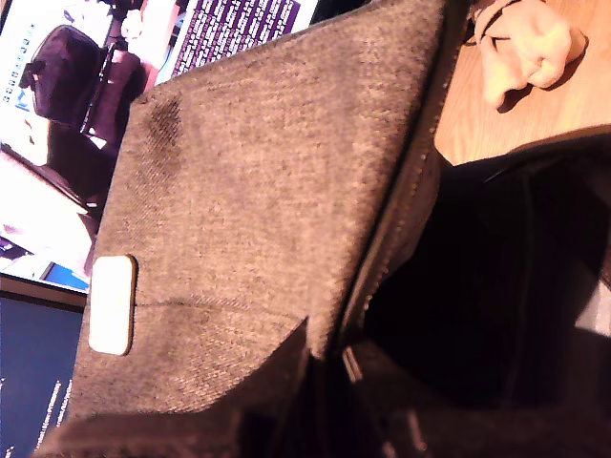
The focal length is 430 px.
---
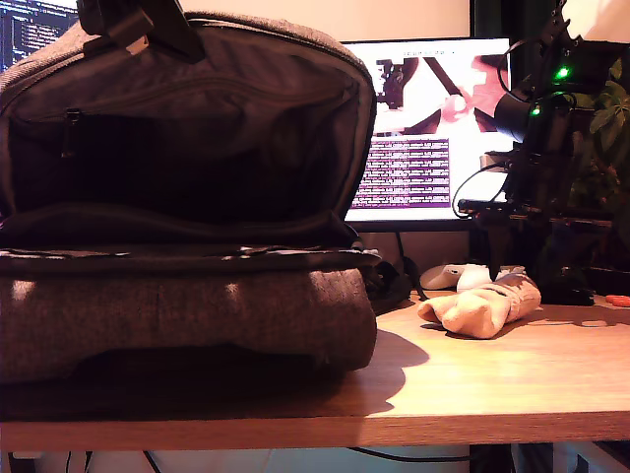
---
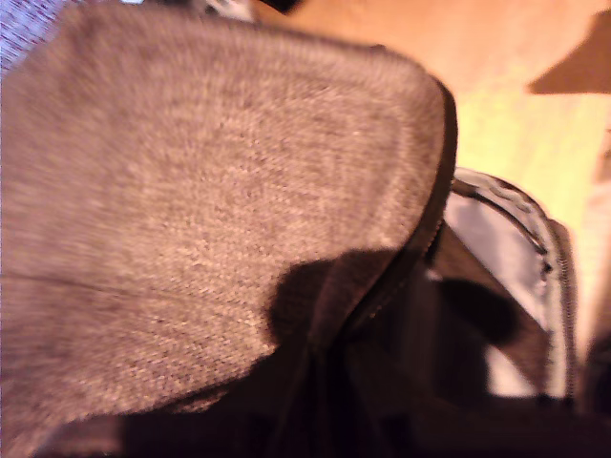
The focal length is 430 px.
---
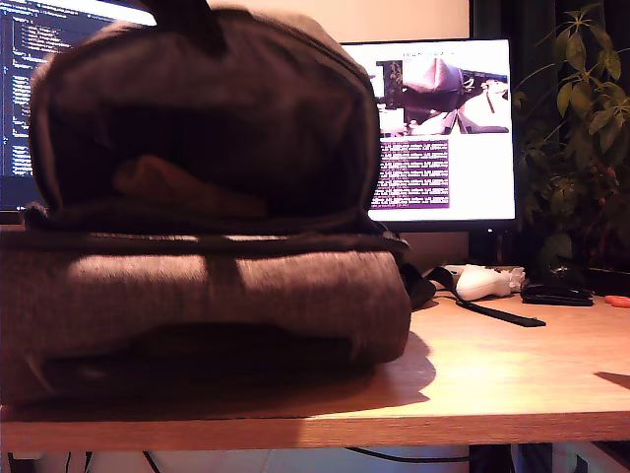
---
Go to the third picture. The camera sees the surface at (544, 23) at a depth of 0.412m.
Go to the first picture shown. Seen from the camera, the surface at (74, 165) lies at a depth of 0.484m.
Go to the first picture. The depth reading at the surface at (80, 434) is 0.055m.
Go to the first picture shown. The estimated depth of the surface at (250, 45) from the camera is 0.533m.
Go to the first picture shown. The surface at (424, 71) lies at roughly 0.098m from the camera.
